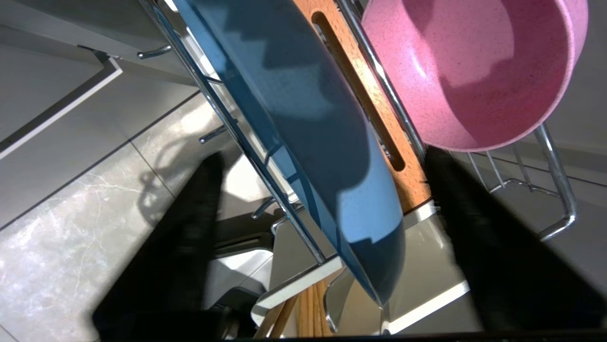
From where this photo was taken, how far away is the spot at (96, 280)? Use a full sentence.
The spot at (96, 280) sits 0.858 metres from the camera.
From where this photo was taken, how far away is the spot at (357, 65)? Use a full sentence.
The spot at (357, 65) sits 0.174 metres from the camera.
From where this photo was taken, how far away is the spot at (71, 251)? Use a full sentence.
The spot at (71, 251) sits 0.841 metres from the camera.
